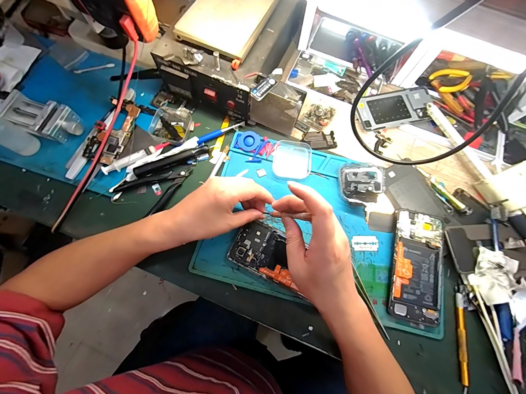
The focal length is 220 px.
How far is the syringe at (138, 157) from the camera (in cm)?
36.9
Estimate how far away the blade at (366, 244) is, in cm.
35.8
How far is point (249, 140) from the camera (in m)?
0.387
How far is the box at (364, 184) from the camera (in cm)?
37.4
